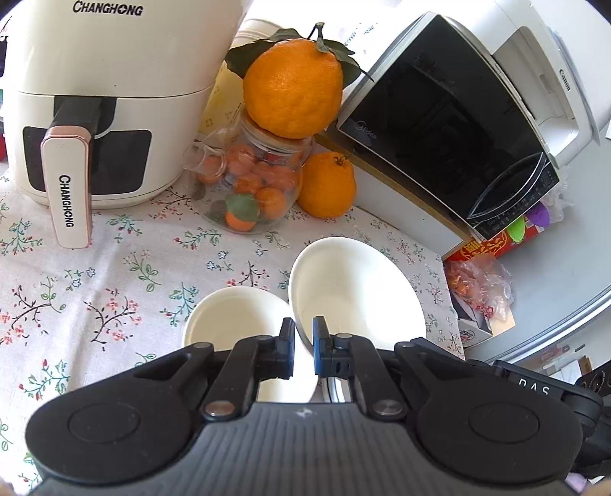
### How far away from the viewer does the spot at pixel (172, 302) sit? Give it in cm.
24.3 centimetres

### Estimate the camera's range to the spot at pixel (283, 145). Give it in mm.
262 millimetres

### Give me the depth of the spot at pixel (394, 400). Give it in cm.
6.2 centimetres

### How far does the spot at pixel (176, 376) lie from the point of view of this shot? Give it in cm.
7.0 centimetres

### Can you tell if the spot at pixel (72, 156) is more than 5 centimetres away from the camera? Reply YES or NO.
YES

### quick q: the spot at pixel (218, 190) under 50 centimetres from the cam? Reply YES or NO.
YES

